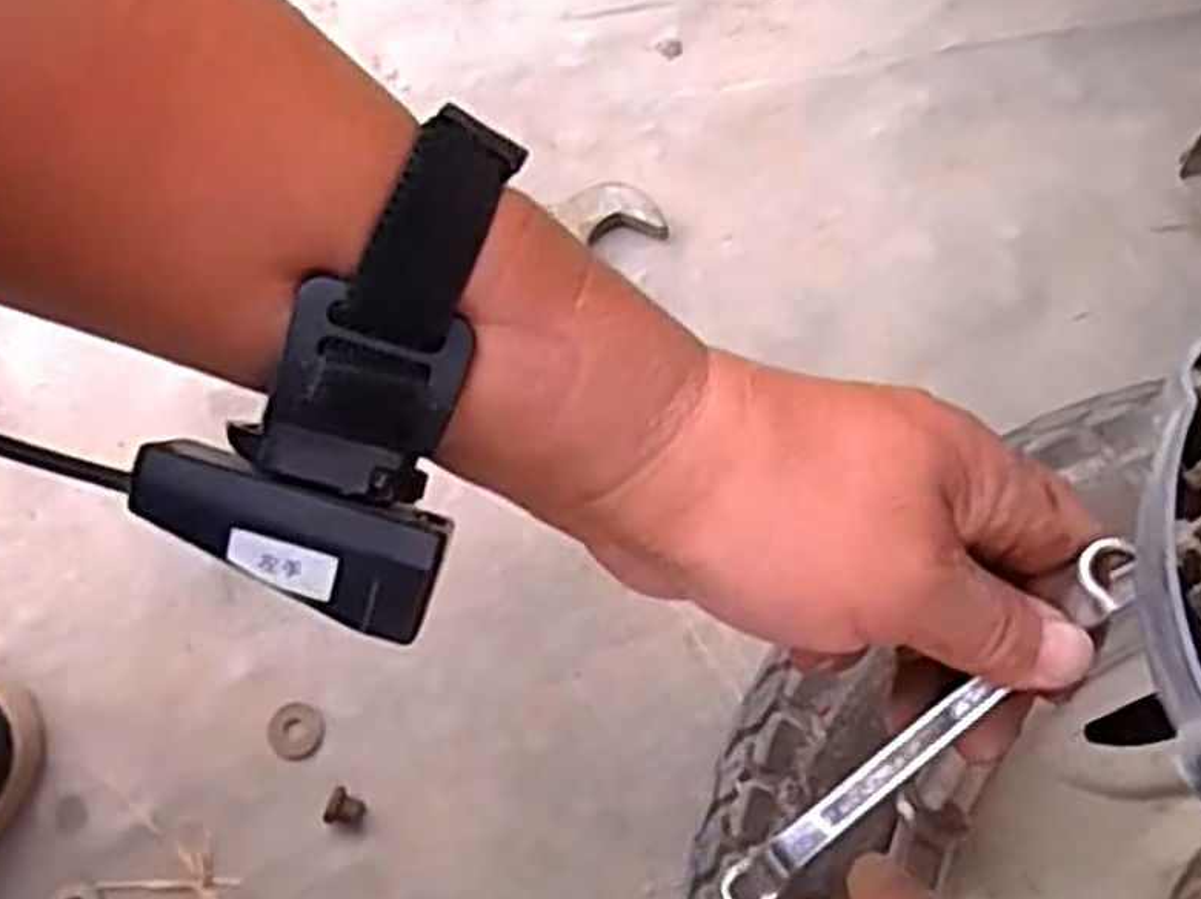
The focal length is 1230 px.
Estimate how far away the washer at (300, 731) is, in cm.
50.1
